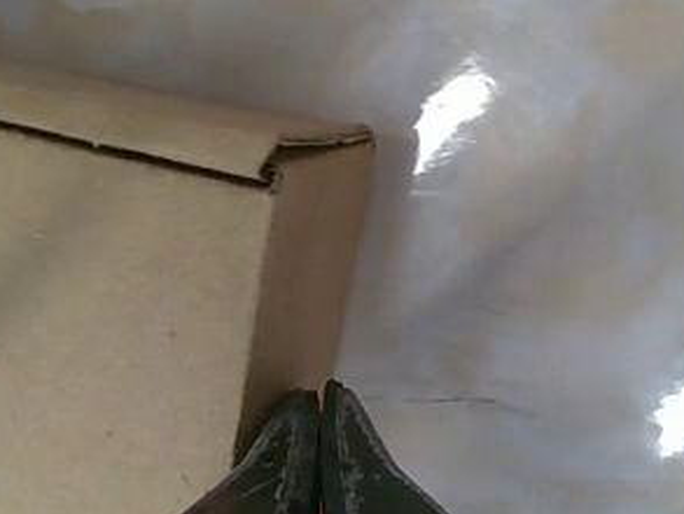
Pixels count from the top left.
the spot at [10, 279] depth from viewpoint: 13.2 cm
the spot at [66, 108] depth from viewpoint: 12.6 cm
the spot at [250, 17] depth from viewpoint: 16.7 cm
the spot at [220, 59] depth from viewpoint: 17.0 cm
